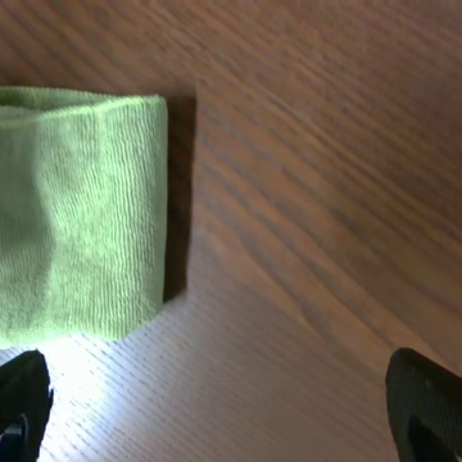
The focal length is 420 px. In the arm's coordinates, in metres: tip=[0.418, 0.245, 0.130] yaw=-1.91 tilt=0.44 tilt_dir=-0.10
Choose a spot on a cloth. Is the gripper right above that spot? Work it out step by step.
Cloth: at (26, 226)
Spot straight below the gripper: (240, 292)
Error right in the picture ~ -0.114 m
Error up in the picture ~ 0.036 m
Picture right, in the arm's axes = (cos(yaw), sin(yaw)) = (cos(-1.91), sin(-1.91)) = (-0.333, -0.943)
Picture up, in the arm's axes = (-sin(yaw), cos(yaw)) = (0.943, -0.333)
Move = error right * picture right + error up * picture up = -0.114 * (-0.333, -0.943) + 0.036 * (0.943, -0.333) = (0.072, 0.096) m
Goal = tip + move = (0.418, 0.245) + (0.072, 0.096) = (0.490, 0.341) m
Length of the move = sqrt(0.072**2 + 0.096**2) = 0.120 m
Lined up (within 0.02 m)? 0.120 >= 0.02, so no
